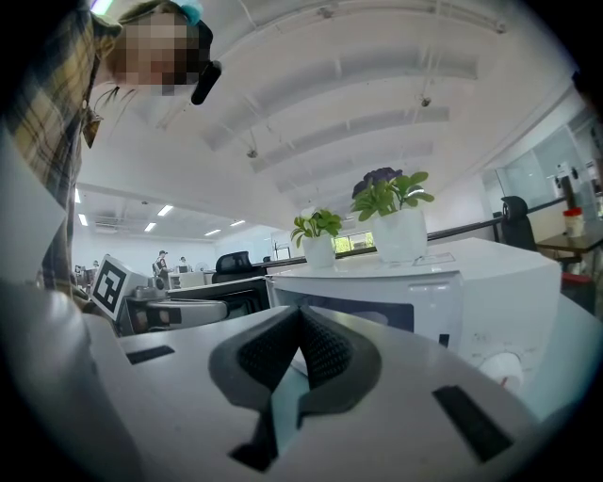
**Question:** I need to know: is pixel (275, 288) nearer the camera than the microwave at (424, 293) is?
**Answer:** No.

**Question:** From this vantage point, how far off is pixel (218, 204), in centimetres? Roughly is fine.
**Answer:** I'd say 289 cm.

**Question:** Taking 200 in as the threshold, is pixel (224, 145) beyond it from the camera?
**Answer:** No.

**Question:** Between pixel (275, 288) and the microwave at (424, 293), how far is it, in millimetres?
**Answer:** I'd say 288 mm.

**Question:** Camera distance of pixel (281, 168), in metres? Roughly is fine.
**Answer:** Estimated at 3.85 m.

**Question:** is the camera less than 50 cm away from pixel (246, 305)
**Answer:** Yes.

